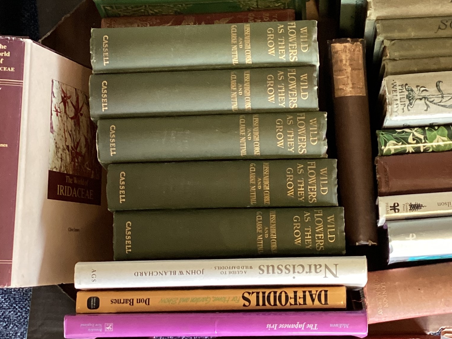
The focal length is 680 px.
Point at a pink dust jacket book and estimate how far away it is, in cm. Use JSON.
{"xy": [218, 324], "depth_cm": 51.7}
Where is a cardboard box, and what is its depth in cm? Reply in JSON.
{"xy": [436, 329], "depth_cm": 62.2}
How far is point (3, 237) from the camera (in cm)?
51.4
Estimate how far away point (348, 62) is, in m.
0.57
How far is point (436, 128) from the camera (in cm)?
55.5
